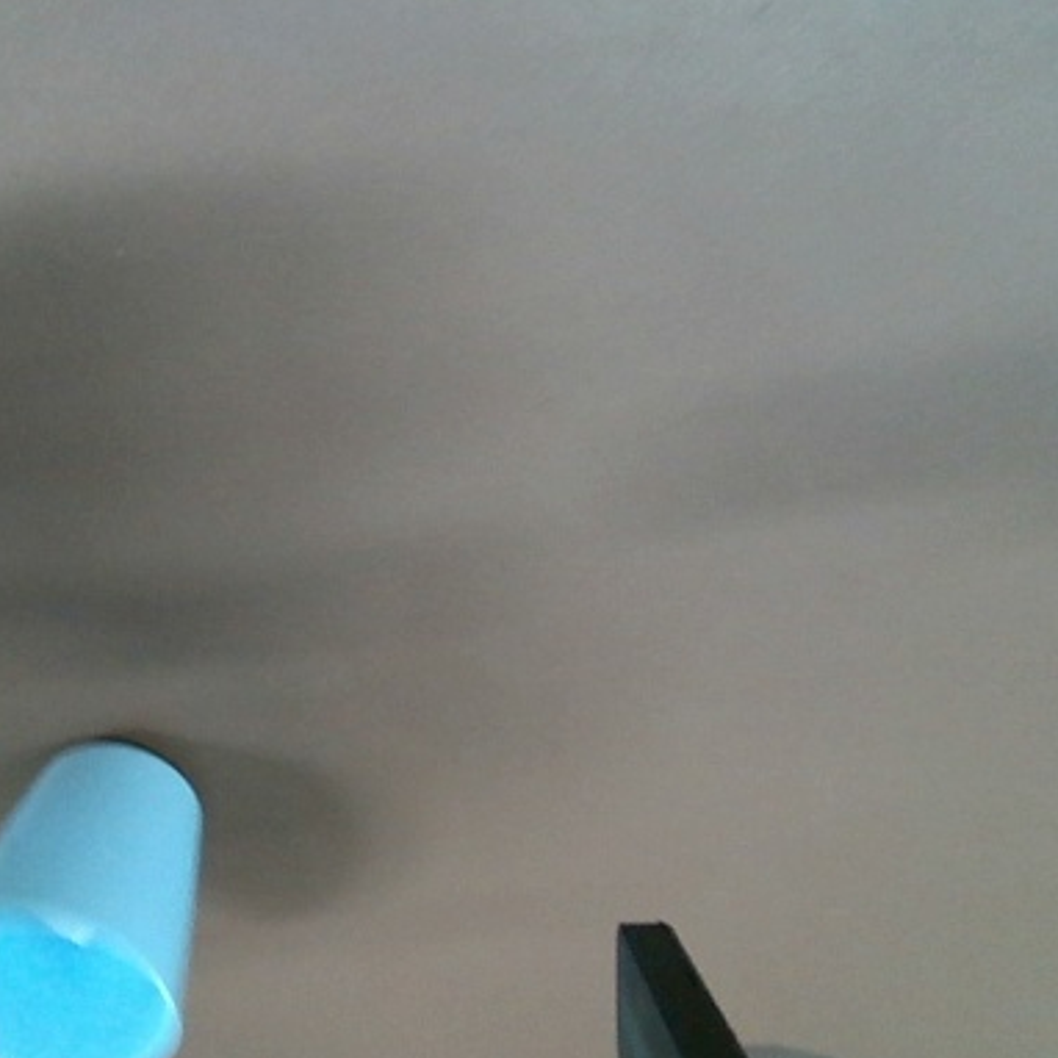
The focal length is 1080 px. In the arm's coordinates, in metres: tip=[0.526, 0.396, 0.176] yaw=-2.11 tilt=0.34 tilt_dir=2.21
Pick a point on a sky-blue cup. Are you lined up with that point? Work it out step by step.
Sky-blue cup: at (78, 898)
Where the gripper would land: (415, 502)
Offset right in the image ≈ -0.080 m
Offset up in the image ≈ -0.079 m
Image right, in the arm's axes = (cos(yaw), sin(yaw)) = (cos(-2.11), sin(-2.11)) = (-0.513, -0.858)
Image up, in the arm's axes = (-sin(yaw), cos(yaw)) = (0.858, -0.513)
Move = offset right × image right + offset up × image up = -0.080 × (-0.513, -0.858) + (-0.079) × (0.858, -0.513) = (-0.027, 0.109) m
Target = tip + move = (0.526, 0.396) + (-0.027, 0.109) = (0.499, 0.505) m
Length of the move = √((-0.027)² + 0.109²) = 0.112 m
Lined up (within 0.02 m)? 0.112 ≥ 0.02, so no
